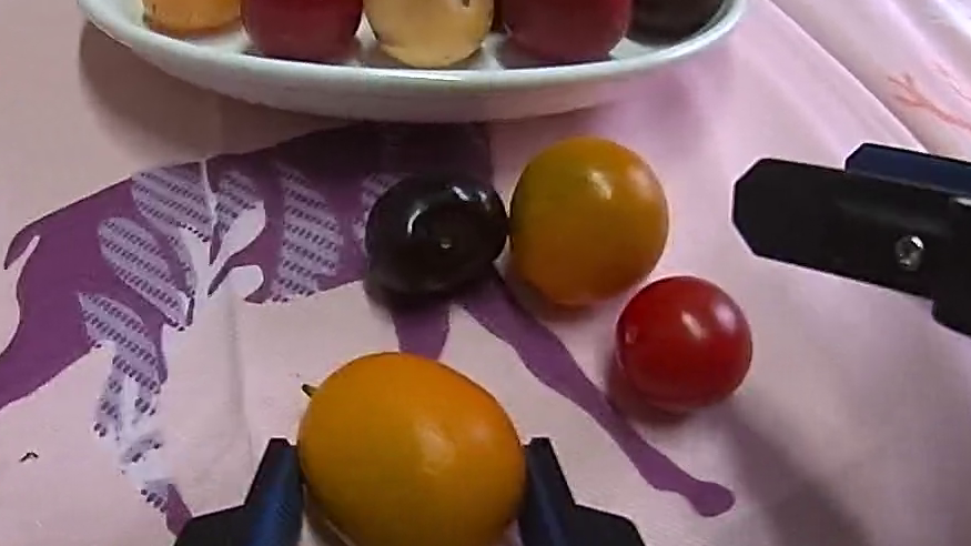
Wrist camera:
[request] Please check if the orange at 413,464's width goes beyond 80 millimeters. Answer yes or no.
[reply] No.
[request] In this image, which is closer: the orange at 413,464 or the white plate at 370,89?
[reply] The orange.
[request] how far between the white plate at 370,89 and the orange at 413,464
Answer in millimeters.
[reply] 89 millimeters.
